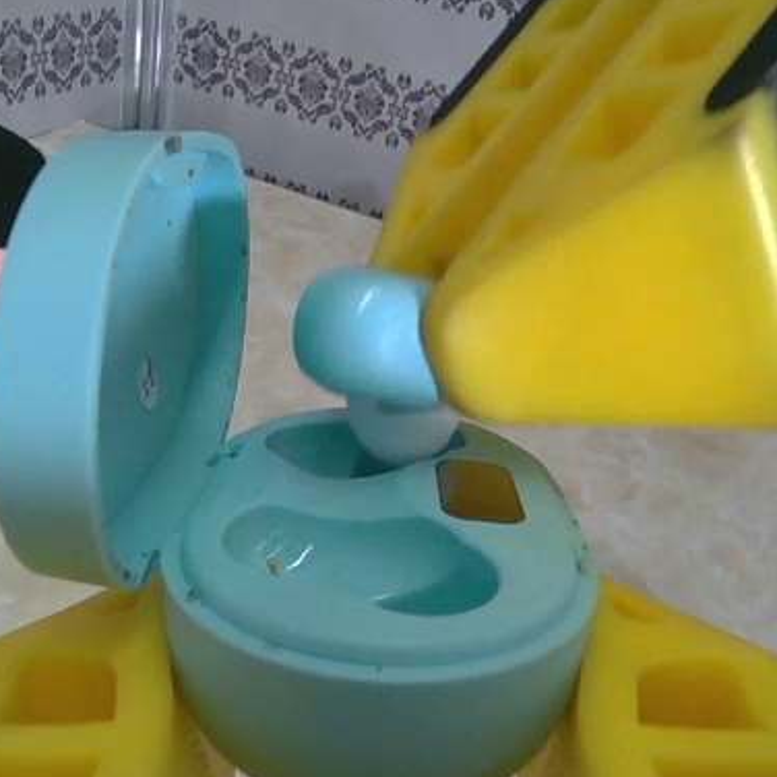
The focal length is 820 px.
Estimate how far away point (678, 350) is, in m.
0.076
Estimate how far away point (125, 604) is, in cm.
7.6
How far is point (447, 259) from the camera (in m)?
0.097
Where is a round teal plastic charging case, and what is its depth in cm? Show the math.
Location: (379, 627)
Opposite edges: (13, 236), (523, 763)
Size in pixels = √((523 - 13)² + (763 - 236)²) = 733 px
Real size ≈ 5.7 cm
Distance = focal length × real size / size in pixels = 820 × 5.7 / 733 = 6.4 cm
